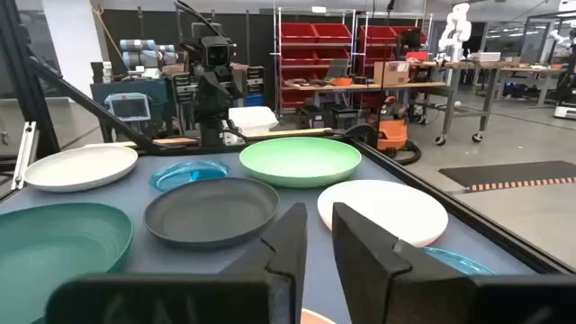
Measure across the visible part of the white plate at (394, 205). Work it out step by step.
Physical size ≈ 18.4 cm
Edges: (319, 197), (447, 223)
Size in the image = √((447 − 319)² + (223 − 197)²) = 131 px
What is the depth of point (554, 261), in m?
0.320
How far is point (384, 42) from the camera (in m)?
4.029
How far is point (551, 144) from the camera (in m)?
3.672
